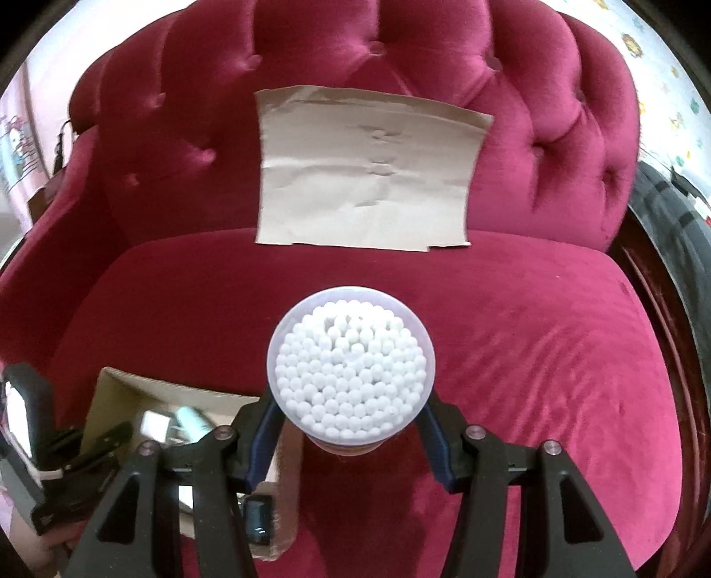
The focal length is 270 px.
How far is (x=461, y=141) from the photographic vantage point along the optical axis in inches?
11.52

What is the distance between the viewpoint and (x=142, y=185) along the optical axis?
367mm

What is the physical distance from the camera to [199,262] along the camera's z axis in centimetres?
36.6

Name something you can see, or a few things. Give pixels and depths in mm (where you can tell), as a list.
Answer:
- tufted backrest [400,58]
- box [133,396]: 223 mm

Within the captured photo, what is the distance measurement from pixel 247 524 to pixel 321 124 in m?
0.42

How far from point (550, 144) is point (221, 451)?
515 millimetres

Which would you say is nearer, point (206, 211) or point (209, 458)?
point (209, 458)

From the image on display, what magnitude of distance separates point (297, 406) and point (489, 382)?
0.22 m

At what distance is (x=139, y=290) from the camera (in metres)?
0.34

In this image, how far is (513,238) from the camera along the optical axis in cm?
37.1

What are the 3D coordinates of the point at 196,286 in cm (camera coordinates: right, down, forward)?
(-21.2, -3.1, 33.4)

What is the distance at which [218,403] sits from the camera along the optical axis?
0.644 ft

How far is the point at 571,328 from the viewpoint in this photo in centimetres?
26.3

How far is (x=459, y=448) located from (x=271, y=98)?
0.38 m

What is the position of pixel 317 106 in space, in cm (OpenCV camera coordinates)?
(-4.0, -25.1, 26.7)

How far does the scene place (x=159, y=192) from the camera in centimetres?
37.9

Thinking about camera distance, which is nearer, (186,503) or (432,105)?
(186,503)

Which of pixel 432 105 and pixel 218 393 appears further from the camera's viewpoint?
pixel 432 105
